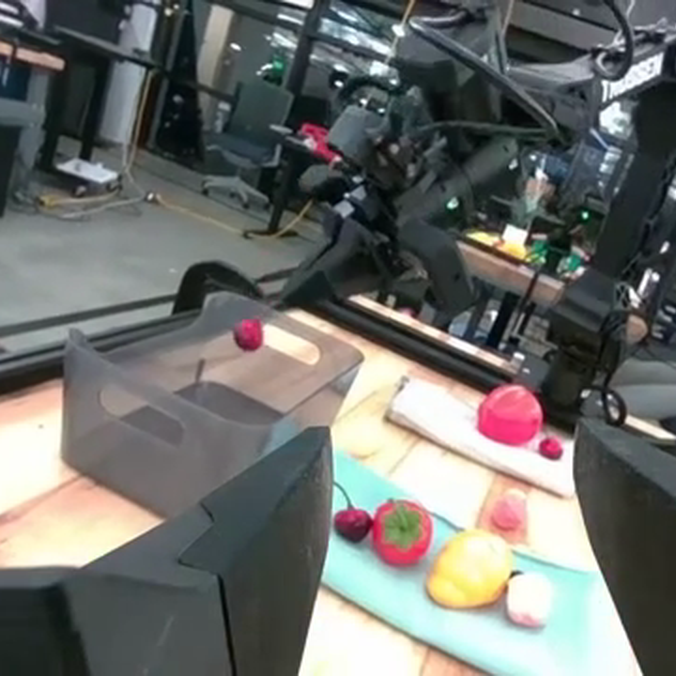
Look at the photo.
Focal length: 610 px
### Relative to where the hand is now, is the small red cherry located at x=248, y=329 left or right? Reply in plain English.
Left, as far as I can tell.

### For alignment with the red toy strawberry located at x=402, y=526, what lateral step should the arm take in cm? Reply in plain English.
It comes to 0.6 cm to the left.

### How much reach is still needed along the approach axis to get level with the small red cherry located at x=248, y=329 in cm? Reply in plain English.
Approx. 39.2 cm.

